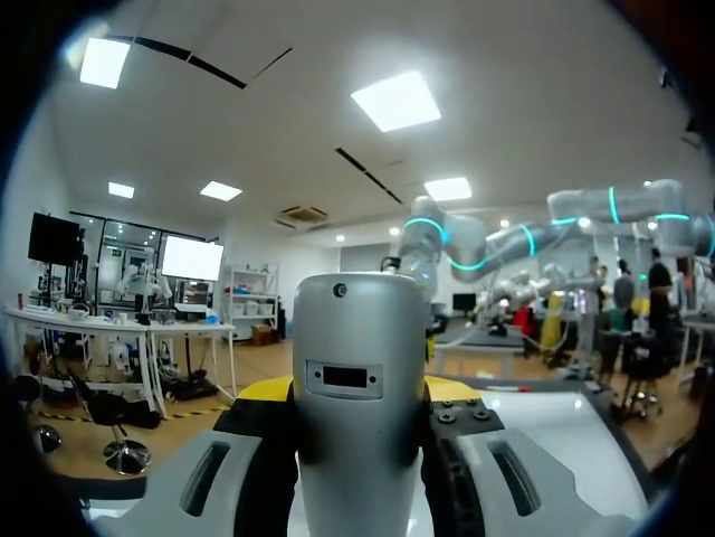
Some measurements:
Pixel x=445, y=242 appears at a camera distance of 0.54 metres.
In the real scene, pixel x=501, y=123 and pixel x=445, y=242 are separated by 2.10 metres, point to point.
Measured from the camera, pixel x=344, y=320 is 0.08 metres away.
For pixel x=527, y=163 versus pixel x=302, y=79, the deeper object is pixel x=527, y=163.
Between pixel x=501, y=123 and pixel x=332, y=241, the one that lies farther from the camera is pixel x=332, y=241.
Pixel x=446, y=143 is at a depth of 2.16 metres.
